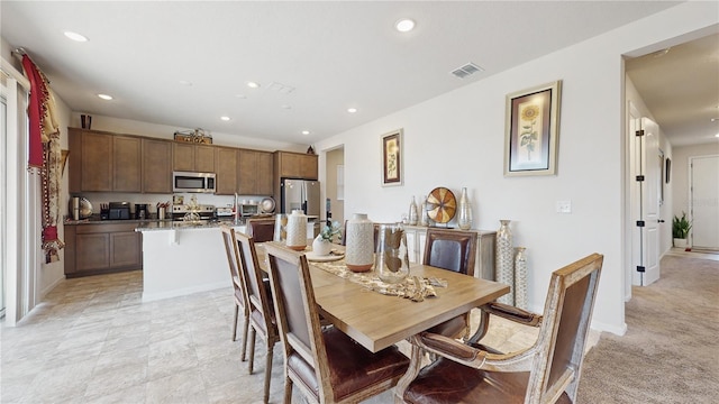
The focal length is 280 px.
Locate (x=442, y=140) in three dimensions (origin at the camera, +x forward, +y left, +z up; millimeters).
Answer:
(3736, -1115, 827)

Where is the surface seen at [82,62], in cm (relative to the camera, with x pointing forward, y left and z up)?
(286, 286, 145)

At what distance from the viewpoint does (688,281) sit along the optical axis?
3900 millimetres

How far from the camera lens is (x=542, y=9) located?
2064 millimetres

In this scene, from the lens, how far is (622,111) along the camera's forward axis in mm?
2359

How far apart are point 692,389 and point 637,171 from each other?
2919 mm

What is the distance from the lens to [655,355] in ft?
6.73

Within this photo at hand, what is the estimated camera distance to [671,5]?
79.9 inches

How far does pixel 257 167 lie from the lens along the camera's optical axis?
19.6 ft

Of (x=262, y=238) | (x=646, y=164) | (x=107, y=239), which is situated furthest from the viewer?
(x=107, y=239)

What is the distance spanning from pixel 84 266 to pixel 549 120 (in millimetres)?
6433

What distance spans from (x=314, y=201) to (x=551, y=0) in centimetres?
516

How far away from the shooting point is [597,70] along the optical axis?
2.45 metres

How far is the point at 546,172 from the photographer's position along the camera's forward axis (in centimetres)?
274

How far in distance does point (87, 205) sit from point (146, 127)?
166cm

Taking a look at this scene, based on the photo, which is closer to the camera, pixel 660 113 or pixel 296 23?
pixel 296 23

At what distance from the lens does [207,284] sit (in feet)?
11.9

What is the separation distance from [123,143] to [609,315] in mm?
6829

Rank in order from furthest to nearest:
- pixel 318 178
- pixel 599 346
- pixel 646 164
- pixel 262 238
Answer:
pixel 318 178
pixel 646 164
pixel 262 238
pixel 599 346

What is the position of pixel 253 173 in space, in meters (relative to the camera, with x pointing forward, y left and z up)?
(5.93, 2.28, 0.61)

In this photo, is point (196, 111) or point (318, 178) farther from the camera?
point (318, 178)

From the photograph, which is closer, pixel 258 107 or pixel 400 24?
pixel 400 24

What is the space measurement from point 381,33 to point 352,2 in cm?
43
